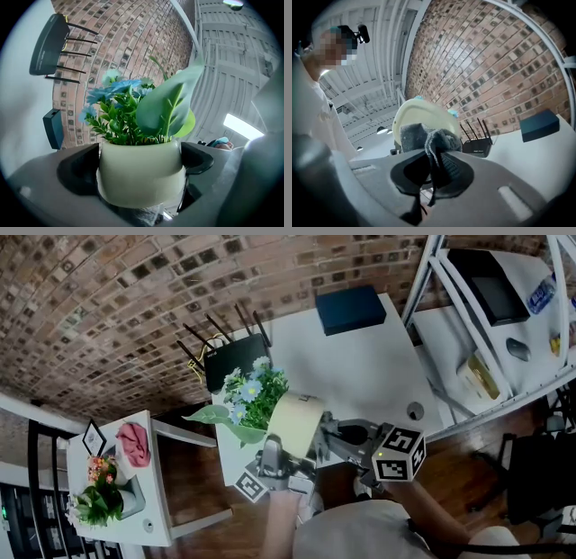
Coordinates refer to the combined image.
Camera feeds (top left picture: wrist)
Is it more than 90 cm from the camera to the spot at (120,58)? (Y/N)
N
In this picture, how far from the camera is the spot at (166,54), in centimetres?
About 64.0 cm
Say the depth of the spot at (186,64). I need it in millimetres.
About 978 mm
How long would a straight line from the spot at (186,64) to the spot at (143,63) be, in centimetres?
About 103.5 cm
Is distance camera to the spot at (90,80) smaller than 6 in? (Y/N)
N
